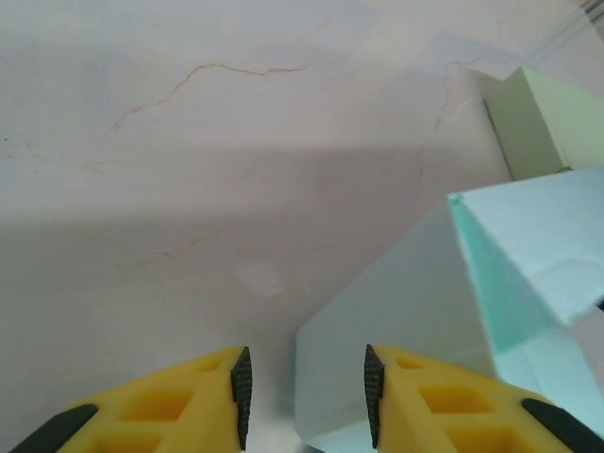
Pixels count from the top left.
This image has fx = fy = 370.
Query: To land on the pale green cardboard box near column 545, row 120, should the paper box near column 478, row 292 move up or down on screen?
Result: up
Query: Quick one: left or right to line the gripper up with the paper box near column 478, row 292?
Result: right
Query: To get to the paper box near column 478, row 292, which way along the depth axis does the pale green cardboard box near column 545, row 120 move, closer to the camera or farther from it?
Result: closer
